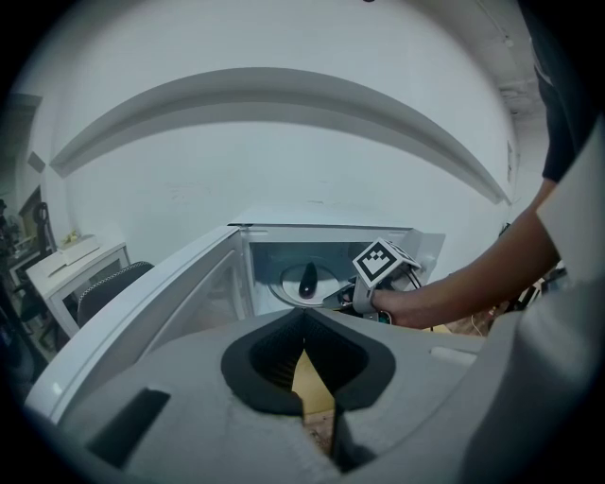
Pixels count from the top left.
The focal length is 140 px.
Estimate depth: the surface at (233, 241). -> 7.0 inches
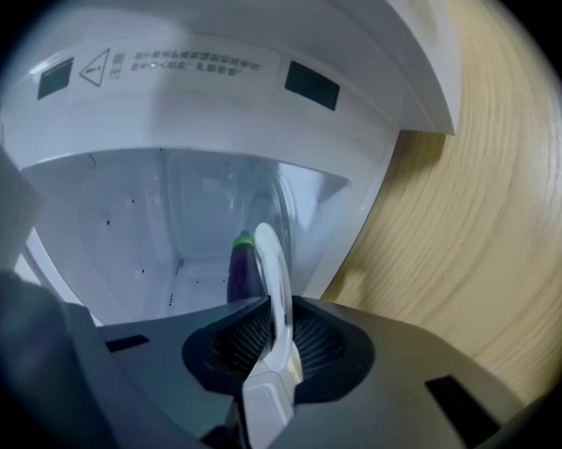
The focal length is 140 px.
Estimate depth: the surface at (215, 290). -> 11.4 inches
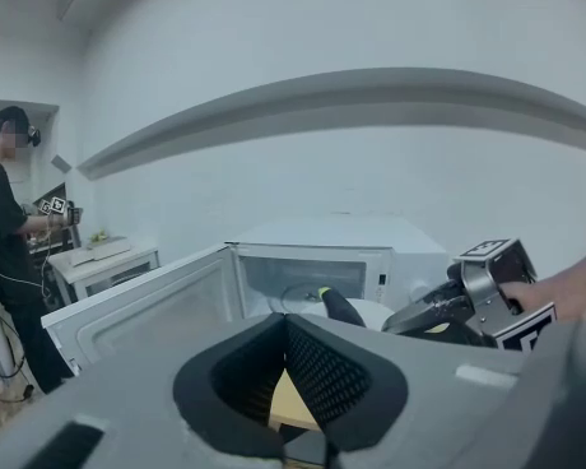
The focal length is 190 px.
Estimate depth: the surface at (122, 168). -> 44.5 inches
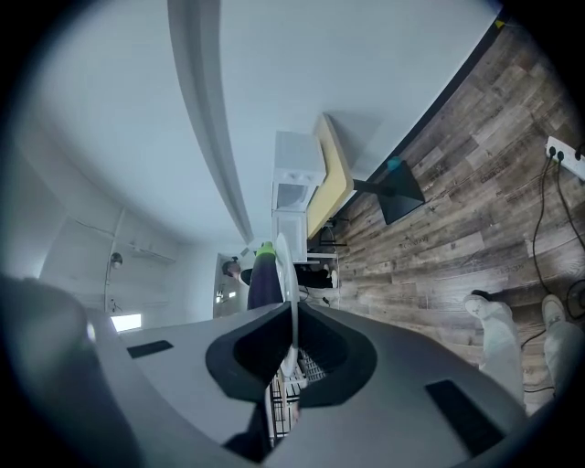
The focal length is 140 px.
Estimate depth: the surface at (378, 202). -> 46.6 inches
